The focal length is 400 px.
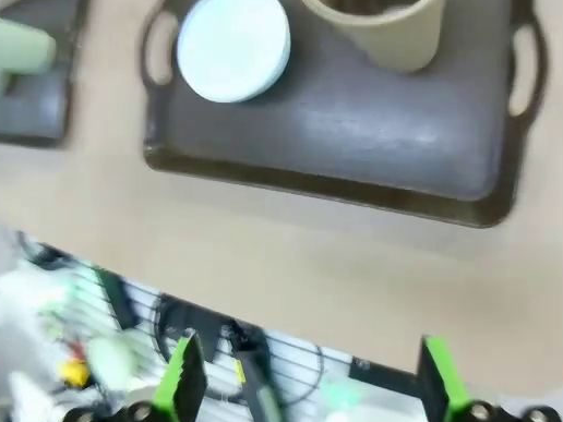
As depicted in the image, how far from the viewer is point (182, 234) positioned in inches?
18.05

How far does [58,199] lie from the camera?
1.825ft

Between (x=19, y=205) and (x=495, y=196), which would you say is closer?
(x=495, y=196)

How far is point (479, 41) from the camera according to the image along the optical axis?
0.301 meters

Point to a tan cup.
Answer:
(372,8)

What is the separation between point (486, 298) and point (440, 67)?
0.216 m

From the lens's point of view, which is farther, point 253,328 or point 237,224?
point 253,328

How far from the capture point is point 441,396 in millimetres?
97

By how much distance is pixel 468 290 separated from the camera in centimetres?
33.3

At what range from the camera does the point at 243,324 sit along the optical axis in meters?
0.599

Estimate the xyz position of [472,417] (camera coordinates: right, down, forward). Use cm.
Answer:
(4.8, 5.2, 8.2)

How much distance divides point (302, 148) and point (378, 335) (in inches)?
7.88

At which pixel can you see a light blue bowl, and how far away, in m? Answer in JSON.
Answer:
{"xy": [234, 43], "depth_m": 0.338}

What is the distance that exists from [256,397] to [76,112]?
508mm

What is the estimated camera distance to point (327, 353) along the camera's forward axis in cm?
55.5

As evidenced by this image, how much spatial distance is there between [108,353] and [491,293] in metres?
0.696

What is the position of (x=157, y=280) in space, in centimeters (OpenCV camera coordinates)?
(-16.0, 8.8, 48.7)

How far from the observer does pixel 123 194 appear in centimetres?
49.0

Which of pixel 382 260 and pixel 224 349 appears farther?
pixel 224 349
